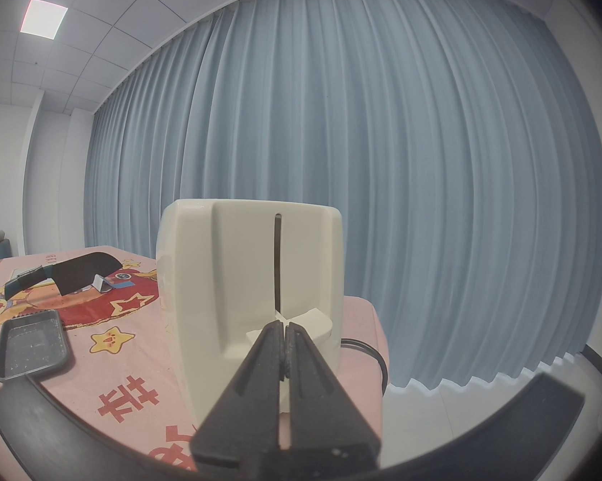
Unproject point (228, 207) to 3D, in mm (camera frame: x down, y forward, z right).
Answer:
(-17, 88, -36)

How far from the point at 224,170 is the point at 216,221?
1.096m

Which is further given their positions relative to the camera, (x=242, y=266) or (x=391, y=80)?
(x=391, y=80)

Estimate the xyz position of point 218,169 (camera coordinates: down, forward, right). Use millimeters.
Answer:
(-429, 1008, -494)

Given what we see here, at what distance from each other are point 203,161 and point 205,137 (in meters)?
0.165

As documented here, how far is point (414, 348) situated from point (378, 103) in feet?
4.050

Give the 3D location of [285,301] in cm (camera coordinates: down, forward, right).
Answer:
(3.9, 11.7, -1.0)

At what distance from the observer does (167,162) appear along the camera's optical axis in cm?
110.0

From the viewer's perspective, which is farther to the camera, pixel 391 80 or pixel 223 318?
pixel 391 80

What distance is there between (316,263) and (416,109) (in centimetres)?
99.6

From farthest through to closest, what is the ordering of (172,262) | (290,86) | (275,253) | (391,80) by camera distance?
(290,86) → (391,80) → (275,253) → (172,262)

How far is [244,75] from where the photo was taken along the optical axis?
85.8 cm

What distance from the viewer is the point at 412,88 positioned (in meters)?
0.666

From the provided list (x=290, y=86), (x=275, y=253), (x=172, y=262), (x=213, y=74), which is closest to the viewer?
(x=172, y=262)

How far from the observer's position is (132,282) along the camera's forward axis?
32.7 centimetres

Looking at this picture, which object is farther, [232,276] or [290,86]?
[290,86]

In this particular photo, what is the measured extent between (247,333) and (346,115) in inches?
36.95

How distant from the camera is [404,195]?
0.762 m

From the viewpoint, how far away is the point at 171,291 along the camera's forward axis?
0.078m

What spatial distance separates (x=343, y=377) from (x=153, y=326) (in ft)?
0.823

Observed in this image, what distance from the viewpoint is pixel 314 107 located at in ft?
2.664

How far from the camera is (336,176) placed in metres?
0.829

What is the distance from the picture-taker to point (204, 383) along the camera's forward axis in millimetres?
86
